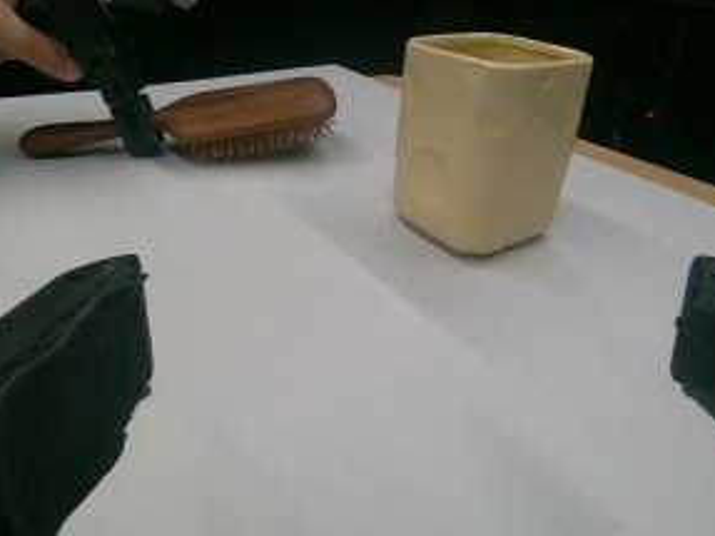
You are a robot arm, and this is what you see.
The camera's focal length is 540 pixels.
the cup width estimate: 0.096 metres.
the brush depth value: 0.400 metres.
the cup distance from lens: 0.259 metres.
